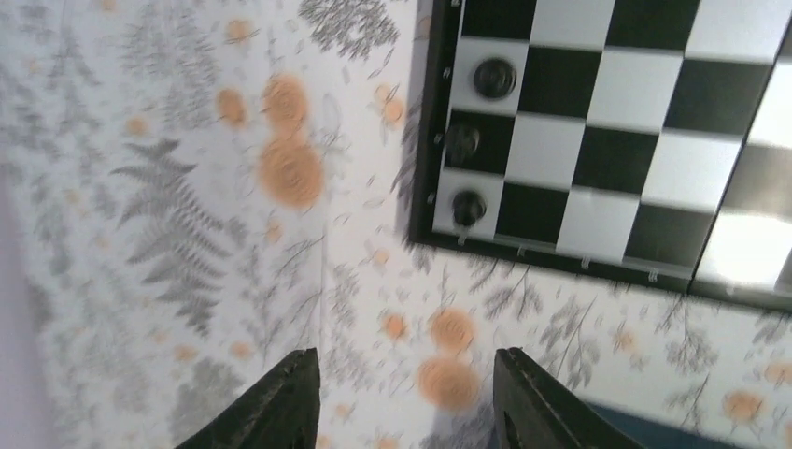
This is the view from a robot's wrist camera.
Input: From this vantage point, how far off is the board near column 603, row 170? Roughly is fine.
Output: 19 cm
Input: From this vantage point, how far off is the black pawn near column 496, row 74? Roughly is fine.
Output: 19 cm
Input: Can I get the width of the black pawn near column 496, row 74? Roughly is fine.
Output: 2 cm
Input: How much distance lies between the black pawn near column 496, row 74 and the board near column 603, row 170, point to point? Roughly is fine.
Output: 7 cm
